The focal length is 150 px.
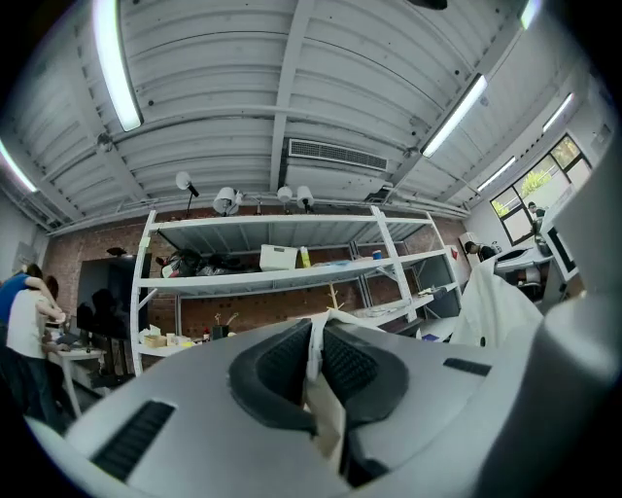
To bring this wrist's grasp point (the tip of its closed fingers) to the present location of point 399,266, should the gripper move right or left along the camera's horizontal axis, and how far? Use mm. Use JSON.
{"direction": "right", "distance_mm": 744}

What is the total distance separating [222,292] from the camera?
1.171m

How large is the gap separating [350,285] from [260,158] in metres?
1.842

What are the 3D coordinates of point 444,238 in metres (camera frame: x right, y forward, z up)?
(3.090, 2.701, 0.224)

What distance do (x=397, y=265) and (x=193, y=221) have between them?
1.592 metres

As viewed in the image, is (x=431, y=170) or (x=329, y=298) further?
(x=431, y=170)

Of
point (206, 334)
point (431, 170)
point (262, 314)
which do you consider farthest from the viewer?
point (431, 170)

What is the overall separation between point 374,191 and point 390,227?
76.5cm

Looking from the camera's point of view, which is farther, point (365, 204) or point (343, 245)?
point (365, 204)

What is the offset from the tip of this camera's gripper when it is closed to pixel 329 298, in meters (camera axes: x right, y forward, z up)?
(0.198, 1.429, -0.487)

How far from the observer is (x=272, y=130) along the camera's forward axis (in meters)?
1.258

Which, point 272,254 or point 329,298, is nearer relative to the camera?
point 272,254

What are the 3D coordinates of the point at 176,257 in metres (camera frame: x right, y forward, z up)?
(-0.948, 0.820, -0.062)

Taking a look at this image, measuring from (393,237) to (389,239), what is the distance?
2.513 ft

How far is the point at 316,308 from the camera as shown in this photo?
144.7 cm

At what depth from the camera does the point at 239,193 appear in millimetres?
1024

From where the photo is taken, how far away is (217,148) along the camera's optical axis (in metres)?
1.264

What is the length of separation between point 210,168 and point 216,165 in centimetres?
9.2

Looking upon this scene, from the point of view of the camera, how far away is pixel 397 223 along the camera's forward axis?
1404 millimetres

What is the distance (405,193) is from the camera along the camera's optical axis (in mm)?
2582

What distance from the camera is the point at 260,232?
1.191 meters

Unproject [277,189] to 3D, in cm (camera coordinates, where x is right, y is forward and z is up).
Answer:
(-43.4, 180.1, 77.0)

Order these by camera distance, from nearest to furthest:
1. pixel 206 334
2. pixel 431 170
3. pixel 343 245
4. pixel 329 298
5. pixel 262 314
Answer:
pixel 206 334 < pixel 262 314 < pixel 329 298 < pixel 343 245 < pixel 431 170

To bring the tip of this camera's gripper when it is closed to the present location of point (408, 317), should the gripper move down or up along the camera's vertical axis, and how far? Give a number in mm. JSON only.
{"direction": "down", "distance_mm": 482}

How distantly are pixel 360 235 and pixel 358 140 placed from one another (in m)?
1.175

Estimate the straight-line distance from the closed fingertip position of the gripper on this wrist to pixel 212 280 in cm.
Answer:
87.4

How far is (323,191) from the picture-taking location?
1.823 metres
